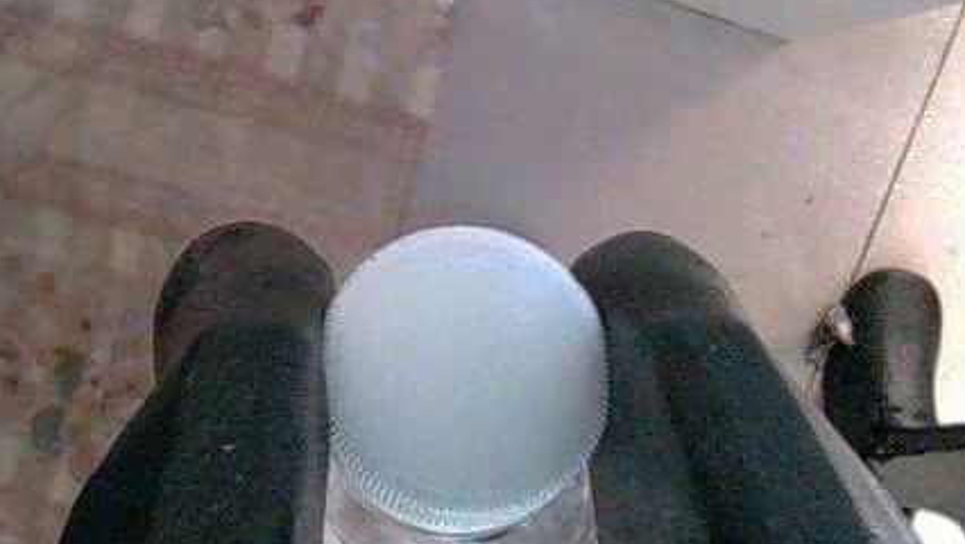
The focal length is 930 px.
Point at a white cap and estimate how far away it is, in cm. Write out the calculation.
Pixel: (463, 336)
Endpoints: (465, 227), (465, 533)
Apparent size = 533 - 227 = 306 px
Real size ≈ 2.9 cm
Distance = focal length · real size / apparent size = 930 · 2.9 / 306 = 8.8 cm
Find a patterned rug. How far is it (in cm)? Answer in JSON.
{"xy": [146, 41], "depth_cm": 64.2}
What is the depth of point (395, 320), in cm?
8.6
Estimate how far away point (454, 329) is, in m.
0.09
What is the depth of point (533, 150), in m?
0.64
